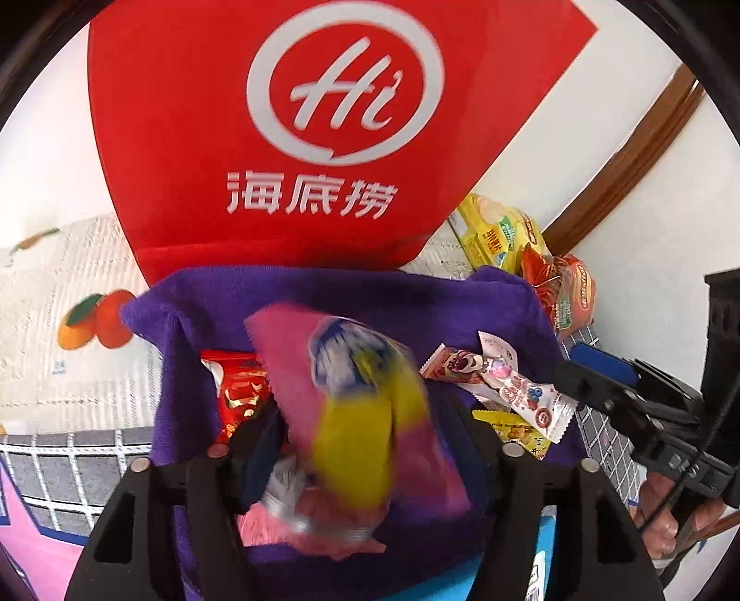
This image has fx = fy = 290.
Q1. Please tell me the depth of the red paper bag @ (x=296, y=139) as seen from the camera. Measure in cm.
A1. 10.7 cm

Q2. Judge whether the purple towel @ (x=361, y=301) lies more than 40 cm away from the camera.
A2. no

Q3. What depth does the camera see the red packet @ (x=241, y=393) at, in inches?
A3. 5.6 in

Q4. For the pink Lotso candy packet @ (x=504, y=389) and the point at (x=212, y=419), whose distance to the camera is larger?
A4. the pink Lotso candy packet @ (x=504, y=389)

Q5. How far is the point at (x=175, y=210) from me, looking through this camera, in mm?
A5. 118 mm

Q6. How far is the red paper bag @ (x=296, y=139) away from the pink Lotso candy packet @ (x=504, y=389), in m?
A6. 0.194 m

